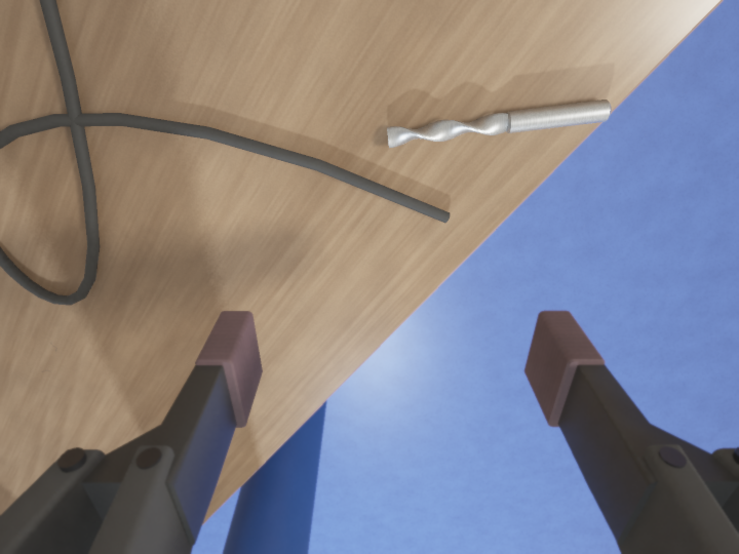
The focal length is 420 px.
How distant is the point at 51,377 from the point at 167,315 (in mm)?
102

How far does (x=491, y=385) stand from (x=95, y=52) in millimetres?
1128

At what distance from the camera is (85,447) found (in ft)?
1.022

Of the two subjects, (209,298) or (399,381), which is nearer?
(209,298)

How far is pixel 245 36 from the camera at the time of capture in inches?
6.70

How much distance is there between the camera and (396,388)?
114.8 cm

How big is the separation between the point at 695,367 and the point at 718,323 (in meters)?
0.145

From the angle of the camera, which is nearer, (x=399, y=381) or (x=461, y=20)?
(x=461, y=20)

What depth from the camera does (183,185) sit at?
0.204 meters

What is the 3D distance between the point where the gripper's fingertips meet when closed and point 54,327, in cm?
22.8

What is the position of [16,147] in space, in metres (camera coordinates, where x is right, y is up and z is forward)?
(-0.163, 0.060, 0.195)

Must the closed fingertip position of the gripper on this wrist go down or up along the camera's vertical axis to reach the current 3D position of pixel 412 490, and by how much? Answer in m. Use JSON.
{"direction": "down", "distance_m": 0.691}

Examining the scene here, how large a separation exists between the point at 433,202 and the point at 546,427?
1.224m

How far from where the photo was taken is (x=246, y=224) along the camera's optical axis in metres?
0.214

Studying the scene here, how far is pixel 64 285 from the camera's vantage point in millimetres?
235

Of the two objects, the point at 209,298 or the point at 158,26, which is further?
the point at 209,298

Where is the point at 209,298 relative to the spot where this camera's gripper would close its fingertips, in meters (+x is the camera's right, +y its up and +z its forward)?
(-0.098, 0.009, 0.104)

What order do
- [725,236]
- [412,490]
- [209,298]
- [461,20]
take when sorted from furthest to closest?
[412,490] > [725,236] > [209,298] > [461,20]

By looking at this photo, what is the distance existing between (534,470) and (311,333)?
4.427ft

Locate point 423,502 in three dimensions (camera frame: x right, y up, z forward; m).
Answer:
(0.184, -0.768, 1.437)

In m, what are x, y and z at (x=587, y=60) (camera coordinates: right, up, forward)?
(0.090, 0.089, 0.173)

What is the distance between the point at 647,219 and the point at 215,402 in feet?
3.282

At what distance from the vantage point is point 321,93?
0.181 metres

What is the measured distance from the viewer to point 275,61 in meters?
0.175

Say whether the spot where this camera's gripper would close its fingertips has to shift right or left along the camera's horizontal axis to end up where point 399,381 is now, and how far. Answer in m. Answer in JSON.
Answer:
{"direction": "right", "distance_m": 0.073}

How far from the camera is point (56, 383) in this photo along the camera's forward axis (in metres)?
0.276

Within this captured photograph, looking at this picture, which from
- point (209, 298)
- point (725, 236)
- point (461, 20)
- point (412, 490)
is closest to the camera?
point (461, 20)
